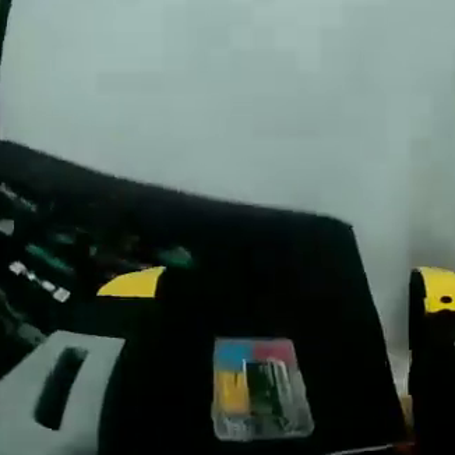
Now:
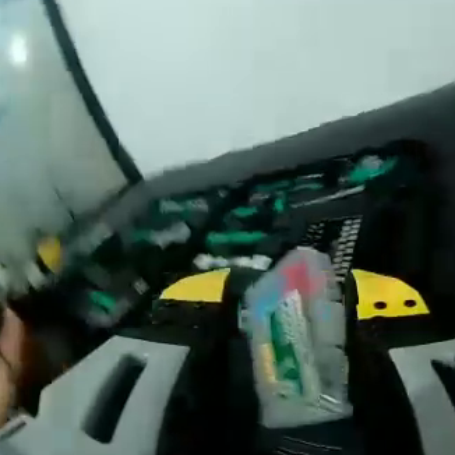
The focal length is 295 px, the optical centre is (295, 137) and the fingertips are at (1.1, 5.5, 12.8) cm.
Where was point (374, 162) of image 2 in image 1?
[184, 253]
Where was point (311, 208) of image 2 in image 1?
[117, 267]
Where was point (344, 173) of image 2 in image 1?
[156, 249]
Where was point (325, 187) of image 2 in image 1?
[135, 254]
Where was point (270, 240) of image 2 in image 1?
[75, 280]
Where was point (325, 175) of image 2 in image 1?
[141, 241]
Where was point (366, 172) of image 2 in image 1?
[173, 258]
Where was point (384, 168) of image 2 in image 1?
[189, 263]
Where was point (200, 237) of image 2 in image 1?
[21, 242]
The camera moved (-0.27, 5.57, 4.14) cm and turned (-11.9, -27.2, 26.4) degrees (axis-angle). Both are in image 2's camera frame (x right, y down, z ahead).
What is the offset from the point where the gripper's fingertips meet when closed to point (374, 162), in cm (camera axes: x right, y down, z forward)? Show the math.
In image 1: (184, 253)
Lens distortion: too large to triangulate
Estimated depth: about 33.2 cm
Right of the camera: about 9.1 cm
Down from the camera: about 2.9 cm
Offset = (right, down, depth) - fingertips = (9.1, 2.9, 33.2) - (1.1, 5.5, 12.8) = (8.0, -2.6, 20.4) cm
Between the fingers? no
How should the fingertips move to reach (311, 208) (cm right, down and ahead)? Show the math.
In image 1: (117, 267)
Lens distortion: too large to triangulate
Estimated depth: about 31.5 cm
Right of the camera: about 1.7 cm
Down from the camera: about 7.8 cm
Offset = (right, down, depth) - fingertips = (1.7, 7.8, 31.5) - (1.1, 5.5, 12.8) = (0.6, 2.3, 18.7) cm
Between the fingers? no
